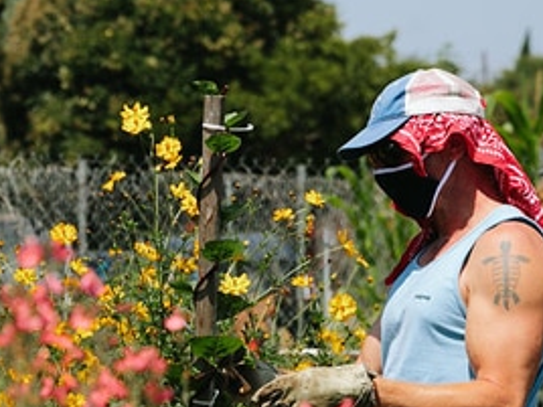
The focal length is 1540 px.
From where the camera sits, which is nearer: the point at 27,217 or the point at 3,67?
the point at 27,217

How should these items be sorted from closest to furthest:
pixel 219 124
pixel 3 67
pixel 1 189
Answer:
1. pixel 219 124
2. pixel 1 189
3. pixel 3 67

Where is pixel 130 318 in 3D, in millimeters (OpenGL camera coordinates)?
(-283, -232, -3084)

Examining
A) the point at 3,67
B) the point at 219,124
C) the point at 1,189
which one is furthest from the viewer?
the point at 3,67

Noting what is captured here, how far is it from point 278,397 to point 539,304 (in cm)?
47

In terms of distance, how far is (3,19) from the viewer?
31.6 meters

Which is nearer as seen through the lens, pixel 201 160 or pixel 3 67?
pixel 201 160

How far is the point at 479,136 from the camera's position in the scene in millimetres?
2710

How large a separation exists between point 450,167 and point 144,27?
881 inches

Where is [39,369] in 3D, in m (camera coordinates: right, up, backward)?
(-0.35, -0.25, -2.34)

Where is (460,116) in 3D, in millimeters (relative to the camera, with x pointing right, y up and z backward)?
(328, 152, -2706)

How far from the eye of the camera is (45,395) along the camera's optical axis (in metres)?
2.33

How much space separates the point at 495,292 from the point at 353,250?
4.21ft

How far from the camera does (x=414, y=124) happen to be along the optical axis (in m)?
2.71

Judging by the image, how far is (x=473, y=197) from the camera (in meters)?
2.72

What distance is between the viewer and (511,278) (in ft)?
8.34

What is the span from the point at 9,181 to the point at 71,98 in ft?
58.9

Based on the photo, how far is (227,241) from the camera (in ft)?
9.43

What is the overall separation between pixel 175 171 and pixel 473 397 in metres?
1.19

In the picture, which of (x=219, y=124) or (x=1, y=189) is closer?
(x=219, y=124)

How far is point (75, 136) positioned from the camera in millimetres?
25467

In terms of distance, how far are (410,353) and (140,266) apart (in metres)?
0.87

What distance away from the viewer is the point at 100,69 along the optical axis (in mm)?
25196
